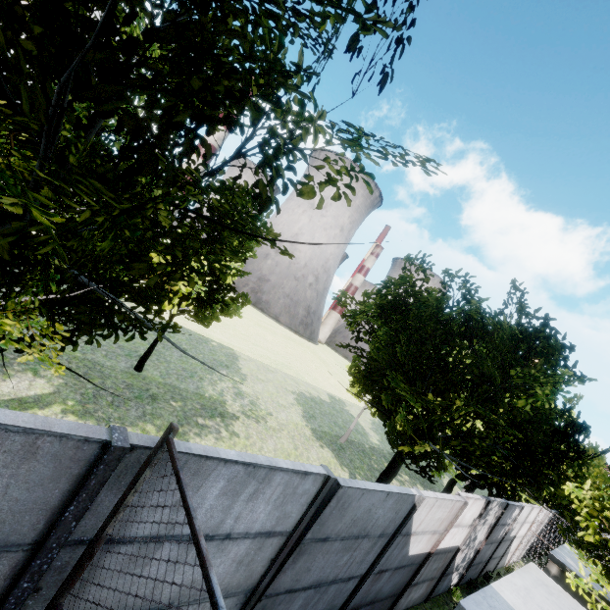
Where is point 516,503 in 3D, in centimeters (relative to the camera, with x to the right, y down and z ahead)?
(867, 815, 1292)

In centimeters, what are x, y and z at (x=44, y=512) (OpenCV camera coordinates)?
(-193, 153, 234)

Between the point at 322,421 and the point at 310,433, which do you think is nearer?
the point at 310,433

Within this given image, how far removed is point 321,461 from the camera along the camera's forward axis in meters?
15.0

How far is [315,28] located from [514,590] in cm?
977

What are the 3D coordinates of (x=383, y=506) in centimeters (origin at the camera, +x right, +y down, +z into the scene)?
(133, 339, 531)

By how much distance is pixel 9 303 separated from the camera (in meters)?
4.01

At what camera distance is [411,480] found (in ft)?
70.7

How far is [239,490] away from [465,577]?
548 inches

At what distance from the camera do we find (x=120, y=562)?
2884 mm

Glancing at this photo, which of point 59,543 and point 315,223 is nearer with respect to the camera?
point 59,543

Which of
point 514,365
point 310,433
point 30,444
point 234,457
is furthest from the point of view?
point 310,433

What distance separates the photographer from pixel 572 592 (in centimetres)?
917

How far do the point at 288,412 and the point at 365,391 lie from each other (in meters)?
7.80

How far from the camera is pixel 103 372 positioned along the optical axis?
34.7ft

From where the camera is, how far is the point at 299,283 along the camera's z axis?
252ft

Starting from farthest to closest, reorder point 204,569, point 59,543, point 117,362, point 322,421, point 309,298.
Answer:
point 309,298 > point 322,421 > point 117,362 > point 59,543 > point 204,569

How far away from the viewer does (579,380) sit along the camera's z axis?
7504 millimetres

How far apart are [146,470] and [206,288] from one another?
3.86 m

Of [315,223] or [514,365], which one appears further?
[315,223]

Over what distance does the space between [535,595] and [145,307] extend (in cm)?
824

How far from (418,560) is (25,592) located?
8223mm

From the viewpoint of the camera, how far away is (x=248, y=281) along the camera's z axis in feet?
240
